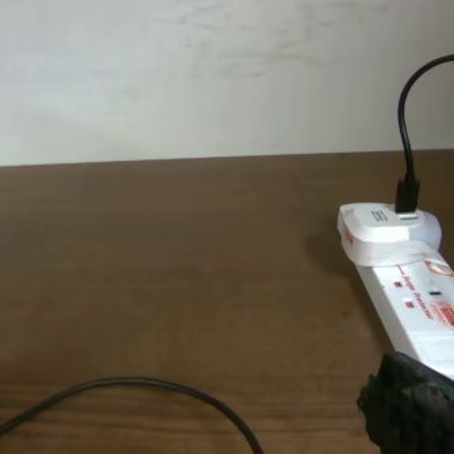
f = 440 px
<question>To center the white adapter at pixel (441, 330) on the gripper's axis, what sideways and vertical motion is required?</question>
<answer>right by 18.0 cm and down by 12.2 cm</answer>
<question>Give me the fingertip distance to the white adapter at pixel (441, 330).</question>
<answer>26.9 cm</answer>
